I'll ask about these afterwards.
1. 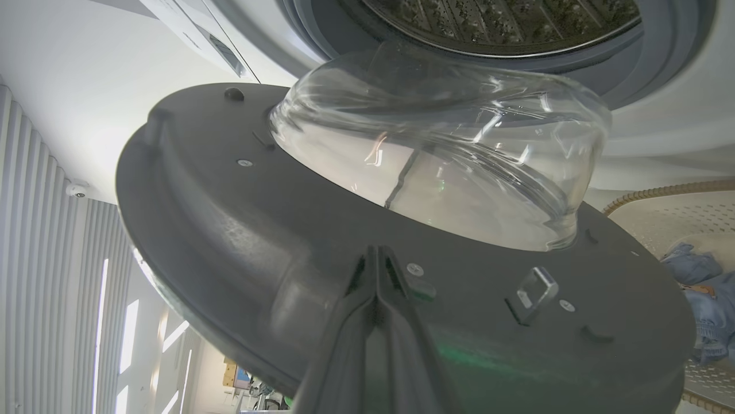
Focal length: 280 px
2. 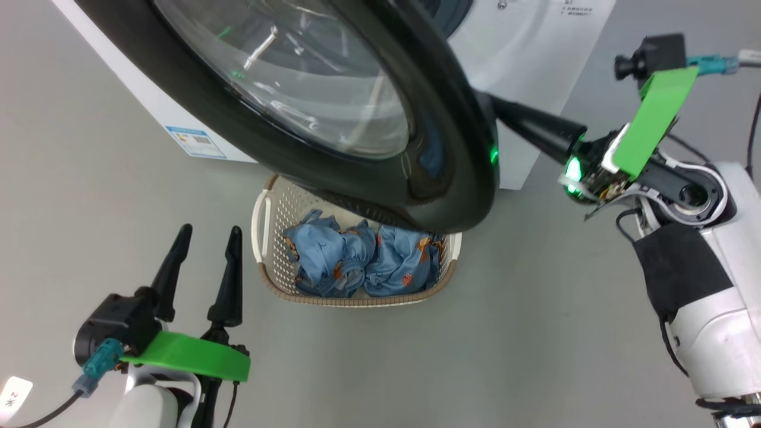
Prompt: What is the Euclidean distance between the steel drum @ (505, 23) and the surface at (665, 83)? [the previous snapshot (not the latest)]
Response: It's about 21 centimeters.

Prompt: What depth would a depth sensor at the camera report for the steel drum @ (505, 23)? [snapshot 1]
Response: Roughly 35 centimeters.

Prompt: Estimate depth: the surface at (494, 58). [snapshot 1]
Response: Maybe 36 centimeters.

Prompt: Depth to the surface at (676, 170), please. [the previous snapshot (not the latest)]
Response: The depth is 32 centimeters.

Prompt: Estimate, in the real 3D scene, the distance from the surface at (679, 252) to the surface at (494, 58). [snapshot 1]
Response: It's about 36 centimeters.

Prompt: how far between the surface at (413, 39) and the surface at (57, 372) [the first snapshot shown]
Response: 311 centimeters or so.

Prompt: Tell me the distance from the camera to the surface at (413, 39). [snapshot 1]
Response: Roughly 36 centimeters from the viewpoint.

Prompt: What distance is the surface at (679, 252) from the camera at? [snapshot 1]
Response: Somewhere near 36 centimeters.

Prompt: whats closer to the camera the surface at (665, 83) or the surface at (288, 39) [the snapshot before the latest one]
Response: Going with the surface at (665, 83).

